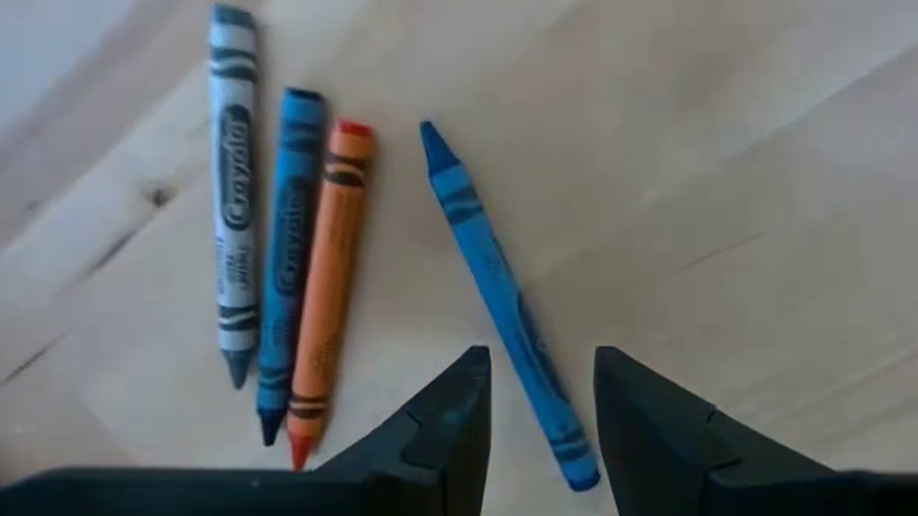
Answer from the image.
Specify the displacement of the fingertips to the thin orange-red crayon near (351,137), resolved along the gripper's left-right, up-down and forward-back axes. Use centimeters. A rough figure will do. Number only. Use signs: + is left and up and forward. Answer: 4, 5, 2
Specify the displacement of the fingertips to the blue crayon near (448,173), resolved along the gripper's left-right, up-down and forward-back axes. Use centimeters. A rough figure will do. Number only. Count left and up and forward as positive. Answer: 2, 4, 2
